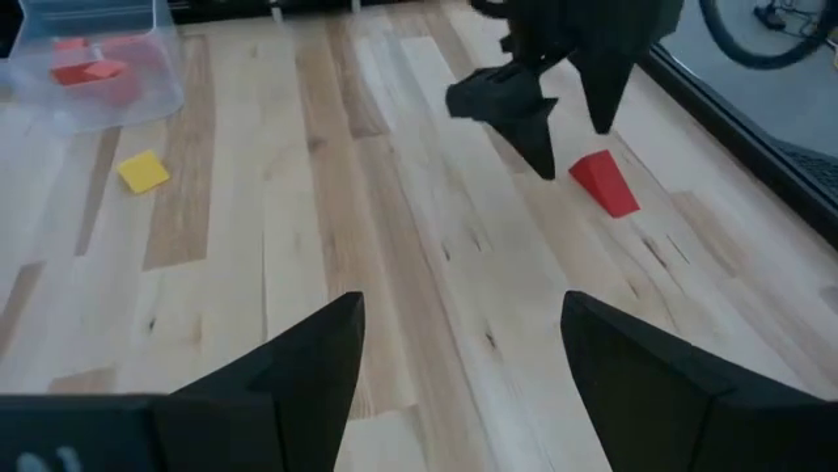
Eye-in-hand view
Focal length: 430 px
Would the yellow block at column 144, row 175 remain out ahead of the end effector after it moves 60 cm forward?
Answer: No.
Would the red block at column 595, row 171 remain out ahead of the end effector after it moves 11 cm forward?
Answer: Yes.
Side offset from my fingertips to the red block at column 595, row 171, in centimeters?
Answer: Right by 13.8 cm.
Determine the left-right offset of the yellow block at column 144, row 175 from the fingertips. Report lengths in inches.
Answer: Left by 10.2 in.
